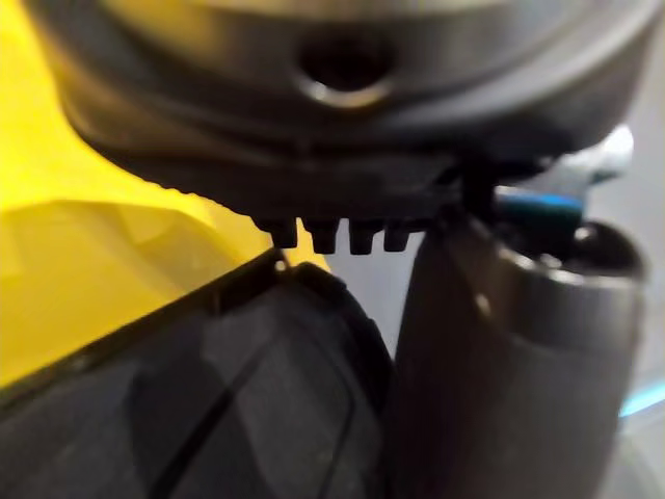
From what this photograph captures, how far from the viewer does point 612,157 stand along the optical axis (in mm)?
50

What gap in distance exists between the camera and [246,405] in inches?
3.29

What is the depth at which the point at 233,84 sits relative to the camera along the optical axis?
0.141 ft

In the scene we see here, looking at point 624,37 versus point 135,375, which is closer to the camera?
point 624,37

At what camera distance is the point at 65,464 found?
0.171 ft

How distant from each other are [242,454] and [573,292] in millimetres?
79

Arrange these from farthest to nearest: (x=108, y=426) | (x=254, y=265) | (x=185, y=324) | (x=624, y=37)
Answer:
(x=254, y=265) > (x=185, y=324) > (x=108, y=426) > (x=624, y=37)

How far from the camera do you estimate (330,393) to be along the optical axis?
10.1 cm

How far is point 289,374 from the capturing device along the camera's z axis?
0.323 feet

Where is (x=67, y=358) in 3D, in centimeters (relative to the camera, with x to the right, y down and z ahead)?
(-6.7, 2.1, 7.4)

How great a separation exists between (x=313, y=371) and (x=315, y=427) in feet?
0.054

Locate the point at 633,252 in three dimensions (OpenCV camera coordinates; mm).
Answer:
(40, -2, 43)

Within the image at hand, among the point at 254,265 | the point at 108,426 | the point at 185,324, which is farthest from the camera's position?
the point at 254,265

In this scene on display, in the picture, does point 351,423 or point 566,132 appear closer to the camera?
point 566,132

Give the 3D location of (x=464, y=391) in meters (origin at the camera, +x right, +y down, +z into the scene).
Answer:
(0.019, 0.020, 0.050)

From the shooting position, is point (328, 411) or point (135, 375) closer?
point (135, 375)

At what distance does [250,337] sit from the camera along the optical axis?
0.318 ft

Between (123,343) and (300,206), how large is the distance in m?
0.055

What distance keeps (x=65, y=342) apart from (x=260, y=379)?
0.214ft

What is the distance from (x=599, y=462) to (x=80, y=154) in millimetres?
200

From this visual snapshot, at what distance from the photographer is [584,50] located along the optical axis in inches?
1.54

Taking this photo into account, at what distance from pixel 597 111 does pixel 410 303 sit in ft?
0.137

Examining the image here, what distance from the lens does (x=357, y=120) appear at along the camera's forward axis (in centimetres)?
4.5
